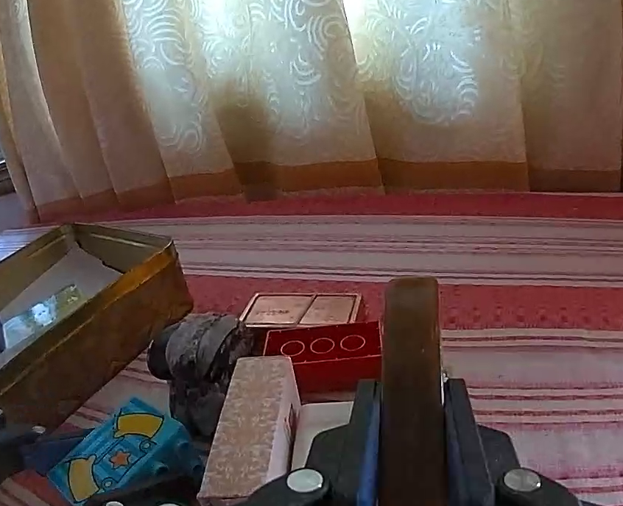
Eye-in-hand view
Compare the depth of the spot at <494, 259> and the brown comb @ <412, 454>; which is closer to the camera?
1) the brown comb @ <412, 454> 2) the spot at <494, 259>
1)
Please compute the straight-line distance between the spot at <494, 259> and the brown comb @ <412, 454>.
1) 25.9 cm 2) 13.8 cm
1)
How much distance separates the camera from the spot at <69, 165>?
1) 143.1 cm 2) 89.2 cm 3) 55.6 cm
3)
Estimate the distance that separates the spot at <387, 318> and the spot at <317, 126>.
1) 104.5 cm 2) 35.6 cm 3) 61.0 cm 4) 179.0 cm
2)
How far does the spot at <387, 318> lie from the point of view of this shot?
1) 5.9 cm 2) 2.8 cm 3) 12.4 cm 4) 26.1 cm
3)
